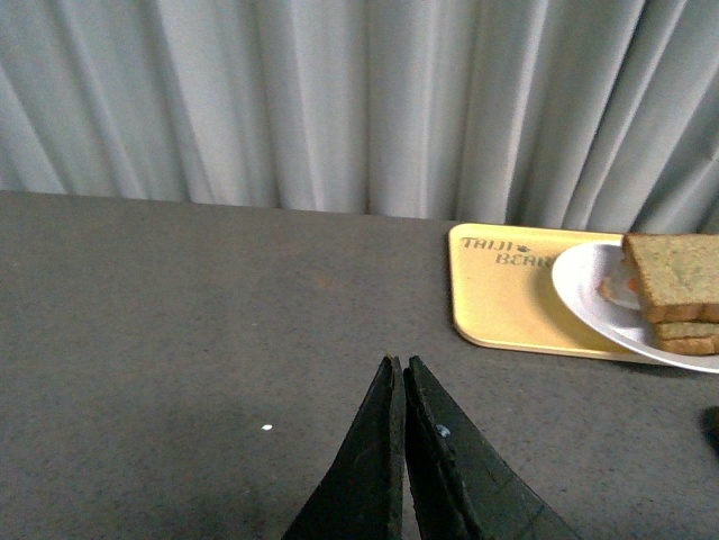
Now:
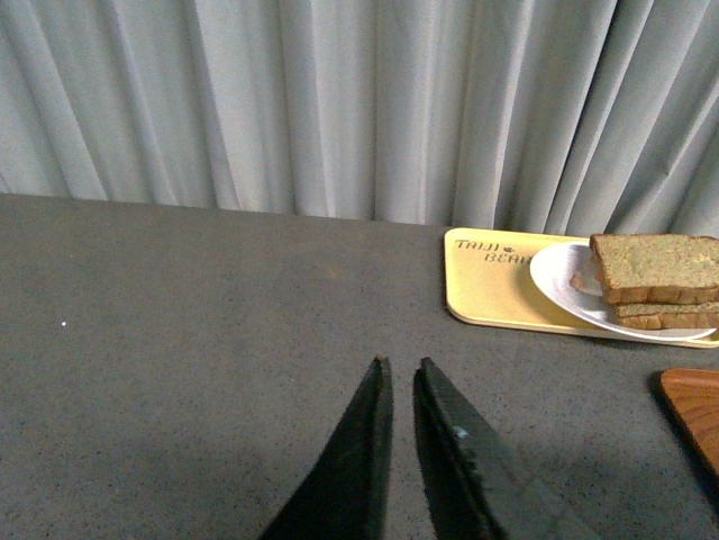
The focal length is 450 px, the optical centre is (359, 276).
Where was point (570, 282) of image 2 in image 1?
[597, 291]
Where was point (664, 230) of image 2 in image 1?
[701, 221]
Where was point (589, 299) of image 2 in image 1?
[621, 313]
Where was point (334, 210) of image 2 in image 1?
[322, 203]
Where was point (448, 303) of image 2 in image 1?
[455, 319]
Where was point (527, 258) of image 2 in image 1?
[545, 259]
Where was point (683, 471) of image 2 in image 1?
out of view
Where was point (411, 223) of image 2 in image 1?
[411, 217]
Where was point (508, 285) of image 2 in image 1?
[525, 294]
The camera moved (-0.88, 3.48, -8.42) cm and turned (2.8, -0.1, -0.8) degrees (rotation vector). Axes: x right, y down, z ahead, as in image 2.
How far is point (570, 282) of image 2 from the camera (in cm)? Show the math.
In image 1: (597, 291)
Lens distortion: small
With the camera's turn undone = (597, 291) rotated by (-2.8, 0.1, 0.8) degrees = (598, 316)
Shift in y = 316 - 282 = 34 px
Pixels from centre = 316 - 276 = 40 px
Depth = (focal length * move down - pixels from centre * move ahead) / shift = (450 * 3.48 - 40 * (-8.42)) / 34 = (1566 - (-336.8)) / 34 = 1902.8 / 34 = 56.0 cm
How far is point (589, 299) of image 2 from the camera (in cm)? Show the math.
In image 1: (621, 313)
Lens distortion: small
With the camera's turn undone = (621, 313) rotated by (-2.8, 0.1, 0.8) degrees = (623, 339)
Shift in y = 339 - 299 = 40 px
Pixels from centre = 339 - 276 = 63 px
Depth = (focal length * move down - pixels from centre * move ahead) / shift = (450 * 3.48 - 63 * (-8.42)) / 40 = (1566 - (-530.46)) / 40 = 2096.46 / 40 = 52.4 cm
